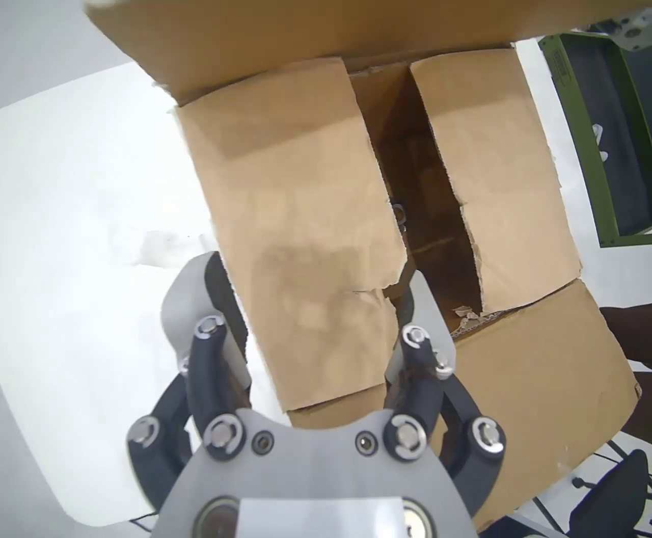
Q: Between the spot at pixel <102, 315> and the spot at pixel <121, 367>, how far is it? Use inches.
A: Roughly 2.8 inches
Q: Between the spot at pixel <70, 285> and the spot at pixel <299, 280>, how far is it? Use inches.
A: Roughly 12.7 inches
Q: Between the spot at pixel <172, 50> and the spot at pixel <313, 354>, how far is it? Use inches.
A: Roughly 7.7 inches
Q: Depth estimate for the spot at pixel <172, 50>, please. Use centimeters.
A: Roughly 11.3 centimeters
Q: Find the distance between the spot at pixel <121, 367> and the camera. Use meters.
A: Roughly 0.301 meters
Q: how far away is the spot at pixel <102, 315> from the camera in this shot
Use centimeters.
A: Roughly 29.7 centimeters
